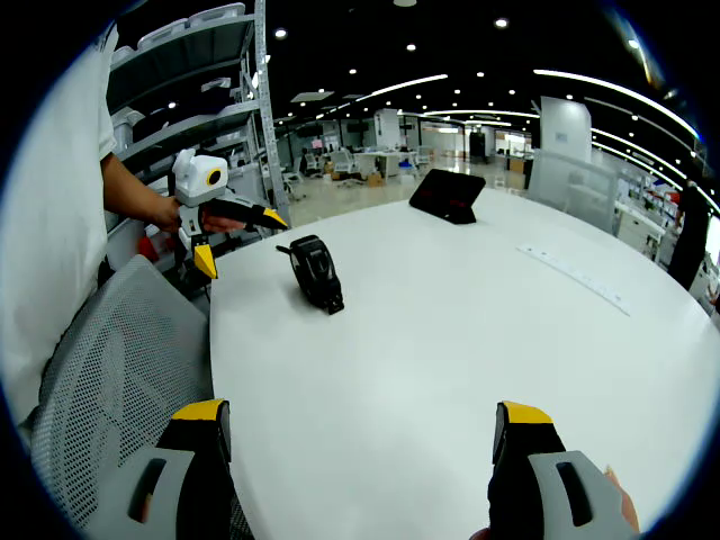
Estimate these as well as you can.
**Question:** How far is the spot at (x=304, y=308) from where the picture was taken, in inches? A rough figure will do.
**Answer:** I'd estimate 13 in.

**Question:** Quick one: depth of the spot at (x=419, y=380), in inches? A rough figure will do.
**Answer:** Roughly 9 in.

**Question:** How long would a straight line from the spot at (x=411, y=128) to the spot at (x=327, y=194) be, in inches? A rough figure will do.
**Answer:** Around 117 in.

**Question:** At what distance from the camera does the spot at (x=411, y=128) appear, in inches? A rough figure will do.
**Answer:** About 189 in.

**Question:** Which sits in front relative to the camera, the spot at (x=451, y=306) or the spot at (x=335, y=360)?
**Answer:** That's the spot at (x=335, y=360).

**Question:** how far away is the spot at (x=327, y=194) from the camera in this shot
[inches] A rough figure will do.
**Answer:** It's roughly 154 in from the lens.

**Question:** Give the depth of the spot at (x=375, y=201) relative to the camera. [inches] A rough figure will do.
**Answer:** Roughly 128 in.

